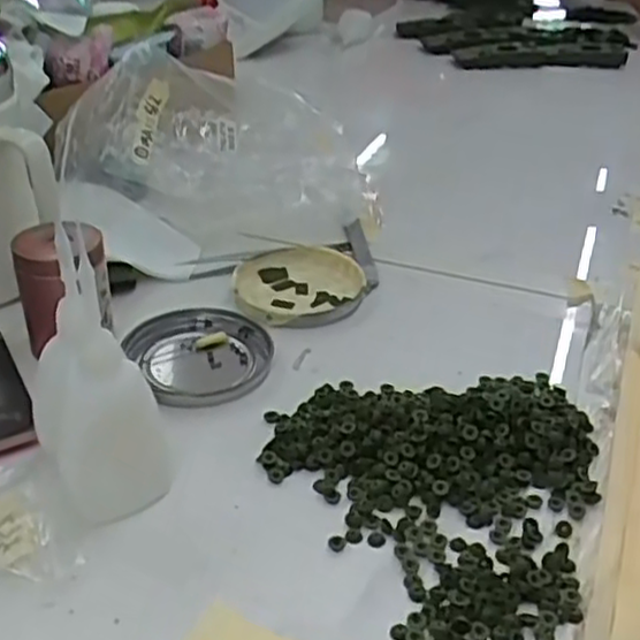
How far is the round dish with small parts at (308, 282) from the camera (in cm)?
49.5
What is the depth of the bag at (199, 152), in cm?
56.4
